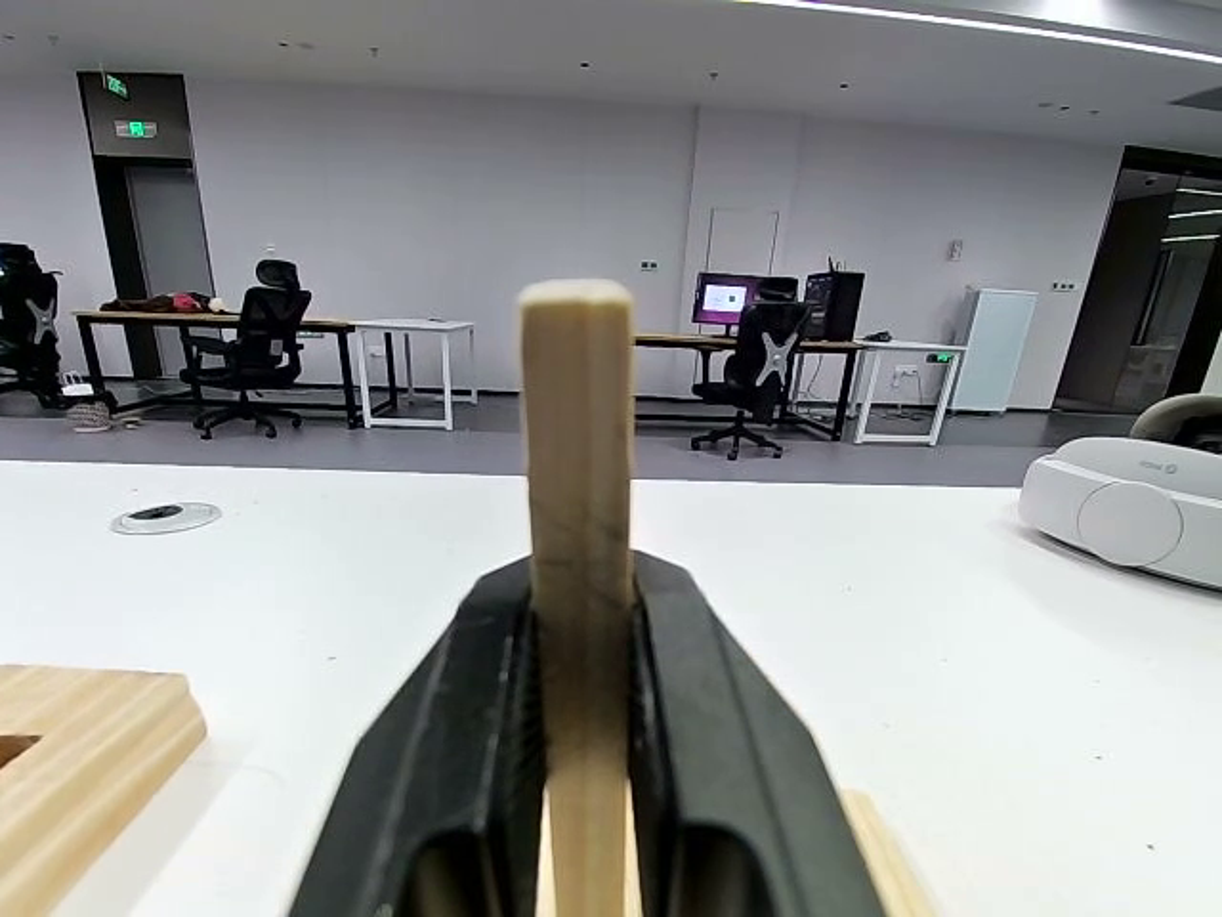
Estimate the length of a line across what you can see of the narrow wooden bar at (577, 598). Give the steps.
Physical size: about 1.3 cm
Endpoints: (531, 600), (632, 596)
Size in pixels = sqrt((632 - 531)^2 + (600 - 596)^2) = 101 px
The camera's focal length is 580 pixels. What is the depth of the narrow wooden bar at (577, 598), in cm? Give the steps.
Distance = focal length * physical size / size in pixels = 580 * 1.3 / 101 = 7.5 cm
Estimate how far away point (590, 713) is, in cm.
7.7
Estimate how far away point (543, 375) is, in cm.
6.7
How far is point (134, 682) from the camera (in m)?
0.194
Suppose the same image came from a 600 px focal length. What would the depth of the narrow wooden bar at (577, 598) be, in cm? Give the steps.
Distance = focal length * physical size / size in pixels = 600 * 1.3 / 101 = 7.7 cm
